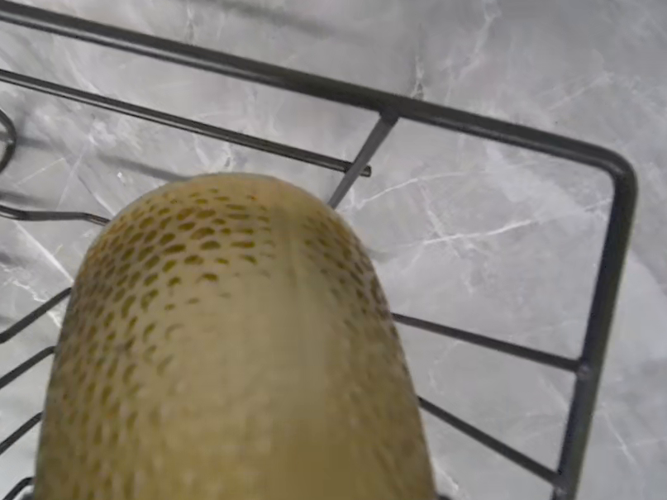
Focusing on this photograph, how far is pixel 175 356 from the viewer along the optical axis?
7.5 cm

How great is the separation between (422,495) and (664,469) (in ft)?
0.811

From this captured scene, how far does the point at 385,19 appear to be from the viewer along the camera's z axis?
25.4 centimetres

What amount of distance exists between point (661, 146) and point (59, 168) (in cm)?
26.9

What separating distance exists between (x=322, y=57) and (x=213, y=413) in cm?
20.5

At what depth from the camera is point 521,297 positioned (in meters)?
0.270

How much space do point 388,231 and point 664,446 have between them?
0.493 ft

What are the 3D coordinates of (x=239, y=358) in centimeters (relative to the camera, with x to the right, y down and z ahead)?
(-1.3, 1.3, 7.5)

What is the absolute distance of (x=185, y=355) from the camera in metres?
0.075

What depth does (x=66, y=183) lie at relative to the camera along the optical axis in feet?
0.746

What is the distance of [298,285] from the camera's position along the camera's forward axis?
86 mm

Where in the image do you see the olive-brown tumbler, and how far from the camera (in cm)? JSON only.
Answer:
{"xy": [223, 418], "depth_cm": 7.0}

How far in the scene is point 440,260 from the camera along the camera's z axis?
0.262m

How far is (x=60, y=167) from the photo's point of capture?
227mm

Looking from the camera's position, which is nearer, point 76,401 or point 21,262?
point 76,401

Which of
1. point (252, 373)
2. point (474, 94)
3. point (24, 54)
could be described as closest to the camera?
point (252, 373)

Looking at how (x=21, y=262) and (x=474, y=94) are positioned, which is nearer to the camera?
(x=21, y=262)

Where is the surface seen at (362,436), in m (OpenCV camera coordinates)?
(0.003, 0.023, 0.077)
